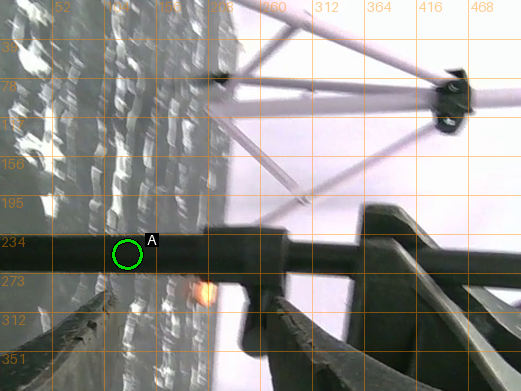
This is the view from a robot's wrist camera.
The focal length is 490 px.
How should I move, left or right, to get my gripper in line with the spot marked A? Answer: Left, judging by the image.
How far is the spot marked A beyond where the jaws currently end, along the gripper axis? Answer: Around 3.5cm to go.
